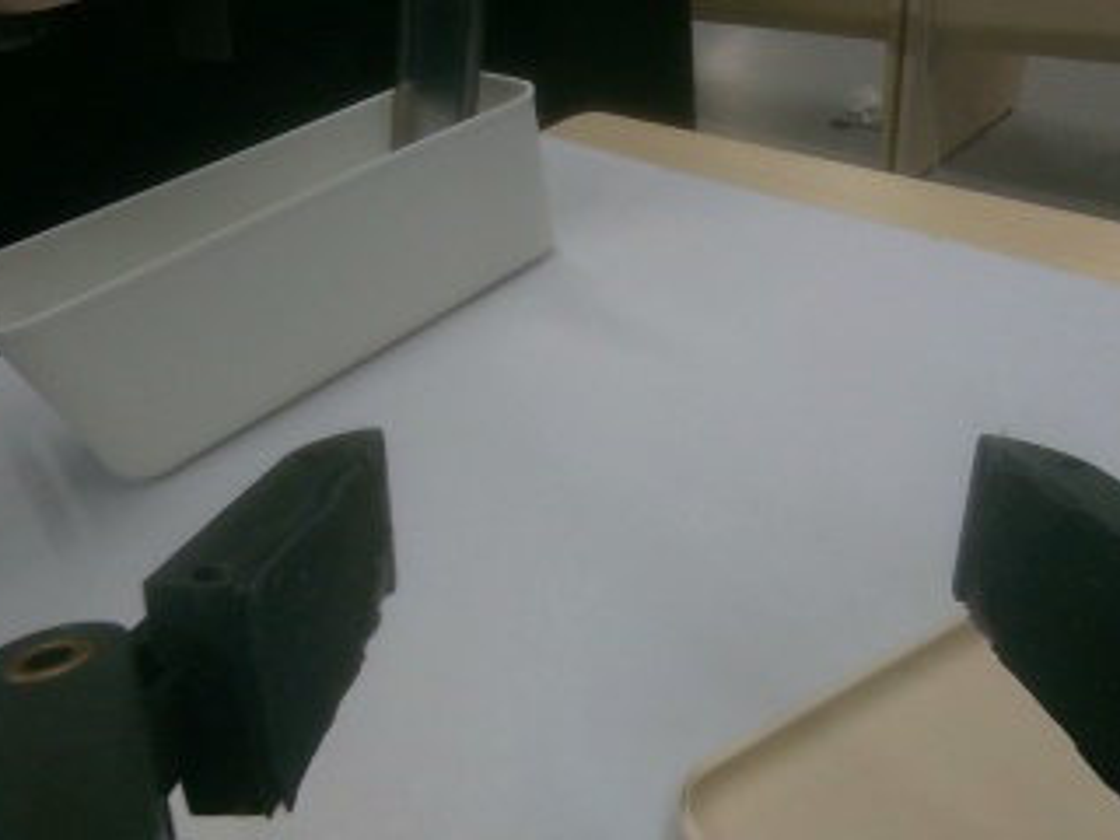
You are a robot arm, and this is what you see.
What is the true length of the white rectangular bin at <176, 309>, not its size in pixels? (in mm) 257 mm.
